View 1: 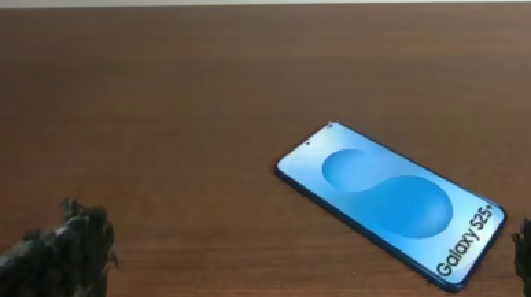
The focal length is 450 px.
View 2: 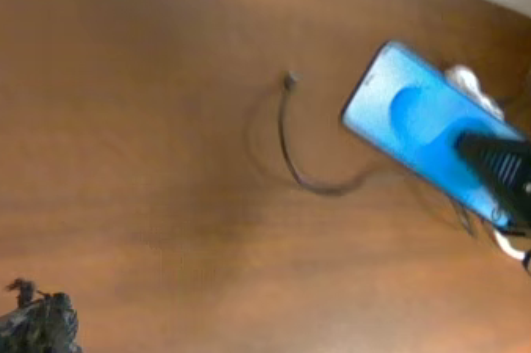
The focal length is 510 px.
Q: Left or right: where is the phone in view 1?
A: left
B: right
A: B
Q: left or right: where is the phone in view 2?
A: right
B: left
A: A
